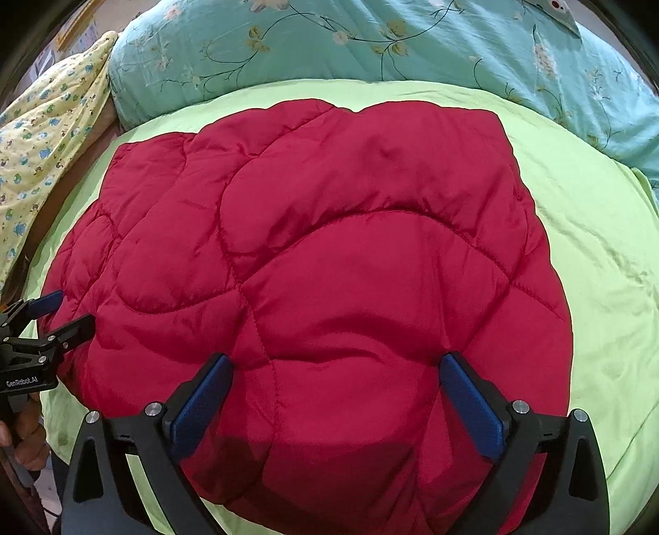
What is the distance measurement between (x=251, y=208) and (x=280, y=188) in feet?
0.06

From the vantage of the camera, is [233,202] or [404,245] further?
[233,202]

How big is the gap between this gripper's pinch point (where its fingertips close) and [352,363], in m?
0.04

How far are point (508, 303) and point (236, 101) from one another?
0.54 m

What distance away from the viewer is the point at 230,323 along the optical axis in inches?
4.09

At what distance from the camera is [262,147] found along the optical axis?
0.16m

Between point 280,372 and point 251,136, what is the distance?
16.5 cm

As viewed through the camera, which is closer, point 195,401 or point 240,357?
point 195,401

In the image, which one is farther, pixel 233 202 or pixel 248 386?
pixel 233 202

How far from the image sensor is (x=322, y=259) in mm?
103

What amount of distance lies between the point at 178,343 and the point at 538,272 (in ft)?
0.59

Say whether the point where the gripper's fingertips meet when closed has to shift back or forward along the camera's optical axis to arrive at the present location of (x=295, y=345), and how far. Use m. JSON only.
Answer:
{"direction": "back", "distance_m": 0.032}

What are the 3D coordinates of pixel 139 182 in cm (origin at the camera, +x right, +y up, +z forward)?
(-16.7, 8.5, 15.8)

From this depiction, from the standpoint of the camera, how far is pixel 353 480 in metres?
0.07

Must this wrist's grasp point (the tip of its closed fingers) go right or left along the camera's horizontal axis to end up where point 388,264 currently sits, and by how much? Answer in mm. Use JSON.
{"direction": "right", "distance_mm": 21}

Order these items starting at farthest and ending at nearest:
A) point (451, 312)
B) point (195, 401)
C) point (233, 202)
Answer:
point (233, 202) > point (451, 312) > point (195, 401)

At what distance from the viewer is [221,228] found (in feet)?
0.38

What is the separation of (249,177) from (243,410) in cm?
12.1

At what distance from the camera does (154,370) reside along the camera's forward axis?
0.10 m

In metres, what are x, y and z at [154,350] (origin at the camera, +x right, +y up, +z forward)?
(-0.088, -0.034, 0.098)

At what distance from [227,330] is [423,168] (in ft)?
0.40

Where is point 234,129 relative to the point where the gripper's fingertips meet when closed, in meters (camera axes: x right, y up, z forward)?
(-0.081, 0.159, 0.037)

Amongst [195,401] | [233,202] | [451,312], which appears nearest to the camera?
[195,401]

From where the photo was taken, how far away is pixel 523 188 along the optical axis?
126 millimetres

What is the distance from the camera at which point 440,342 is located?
0.319 feet

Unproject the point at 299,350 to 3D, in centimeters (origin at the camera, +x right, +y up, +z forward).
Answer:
(-1.4, -2.7, 9.7)

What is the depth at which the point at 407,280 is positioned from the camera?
97mm
